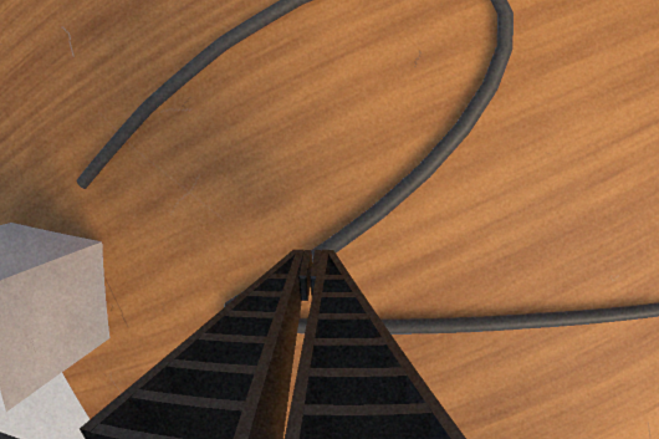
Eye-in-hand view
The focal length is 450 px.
- the block at pixel (10, 309) fingertip range (metres): 0.105
- wrist image vertical delta from the gripper axis to the spot at (408, 299) (metres; use signs: + is up): -0.029
- sideways alignment to the spot at (408, 299) (metres; use signs: + is right): +0.031
- forward gap from the jaw tips along the tool axis to the spot at (408, 299) (metres): 0.023
